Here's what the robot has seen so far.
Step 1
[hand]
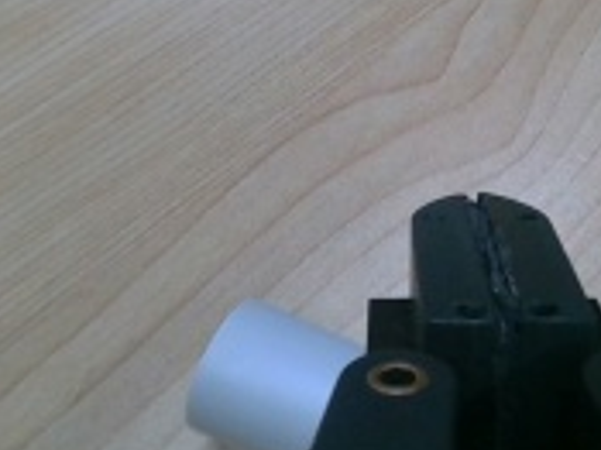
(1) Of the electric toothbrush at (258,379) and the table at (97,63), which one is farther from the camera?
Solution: The table.
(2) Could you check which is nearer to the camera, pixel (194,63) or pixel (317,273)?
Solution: Pixel (317,273).
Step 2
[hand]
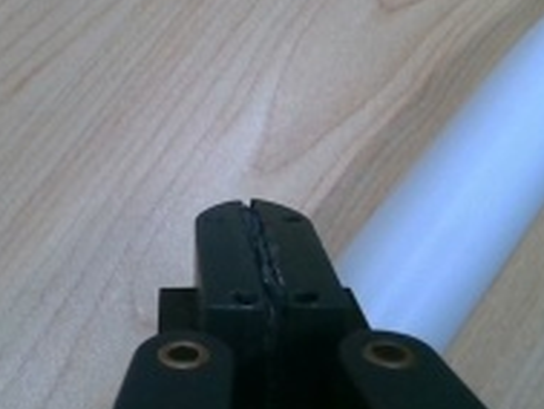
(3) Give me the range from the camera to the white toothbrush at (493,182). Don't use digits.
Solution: Twelve centimetres.
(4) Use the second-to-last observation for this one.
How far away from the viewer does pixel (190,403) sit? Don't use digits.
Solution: Fourteen centimetres.
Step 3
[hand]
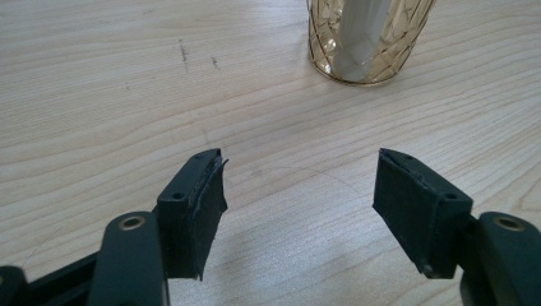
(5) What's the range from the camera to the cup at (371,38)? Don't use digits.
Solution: Sixteen centimetres.
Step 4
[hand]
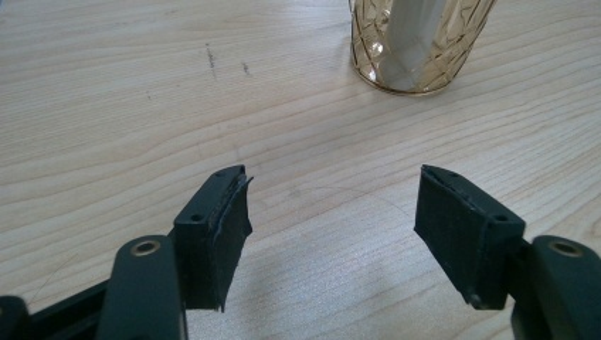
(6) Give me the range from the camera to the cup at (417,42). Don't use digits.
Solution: Sixteen centimetres.
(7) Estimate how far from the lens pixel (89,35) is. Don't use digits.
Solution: Twenty-three centimetres.
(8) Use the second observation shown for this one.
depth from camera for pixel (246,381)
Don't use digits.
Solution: Eight centimetres.
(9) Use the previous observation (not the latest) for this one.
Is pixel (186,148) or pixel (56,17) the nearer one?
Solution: Pixel (186,148).
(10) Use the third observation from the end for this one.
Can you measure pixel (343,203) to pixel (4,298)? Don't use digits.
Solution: Eight centimetres.
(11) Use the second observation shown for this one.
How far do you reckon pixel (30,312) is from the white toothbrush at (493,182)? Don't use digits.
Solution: Nine centimetres.
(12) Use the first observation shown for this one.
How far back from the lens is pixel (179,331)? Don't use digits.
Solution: Sixteen centimetres.
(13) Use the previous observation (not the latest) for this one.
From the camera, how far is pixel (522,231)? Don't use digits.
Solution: Six centimetres.
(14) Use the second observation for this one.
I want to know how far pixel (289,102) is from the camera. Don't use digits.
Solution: Fifteen centimetres.
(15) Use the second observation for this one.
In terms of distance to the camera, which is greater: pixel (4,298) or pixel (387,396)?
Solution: Pixel (4,298).
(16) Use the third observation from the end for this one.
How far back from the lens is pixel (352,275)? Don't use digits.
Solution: Eleven centimetres.
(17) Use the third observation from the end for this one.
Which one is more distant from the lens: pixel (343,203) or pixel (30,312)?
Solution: Pixel (343,203).
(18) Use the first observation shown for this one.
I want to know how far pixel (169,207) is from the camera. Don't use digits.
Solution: Seventeen centimetres.
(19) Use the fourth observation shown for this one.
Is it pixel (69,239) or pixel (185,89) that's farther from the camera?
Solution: Pixel (185,89).
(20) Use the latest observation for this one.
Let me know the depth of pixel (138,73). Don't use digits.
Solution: Twenty-one centimetres.
